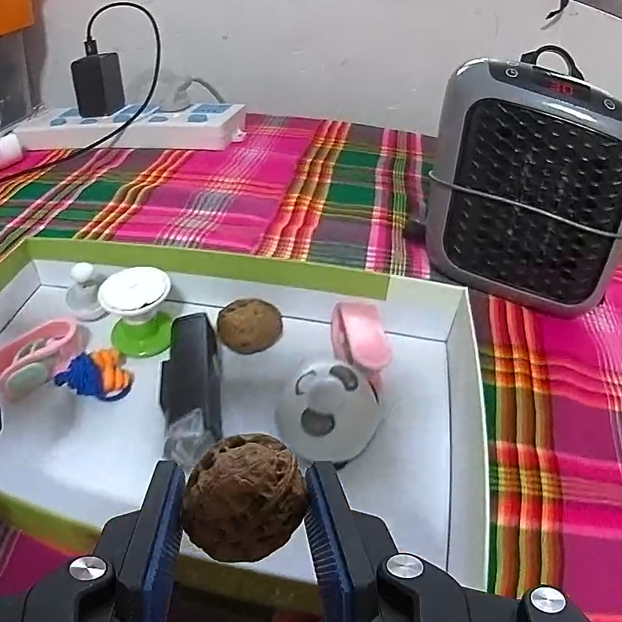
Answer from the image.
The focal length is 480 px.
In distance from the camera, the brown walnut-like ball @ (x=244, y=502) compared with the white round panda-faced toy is closer.
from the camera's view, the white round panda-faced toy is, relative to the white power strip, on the right.
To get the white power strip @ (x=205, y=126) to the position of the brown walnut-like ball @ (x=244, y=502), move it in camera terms 3.2cm to the right, 23.8cm down and 30.2cm back.
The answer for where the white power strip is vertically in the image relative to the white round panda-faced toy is up.
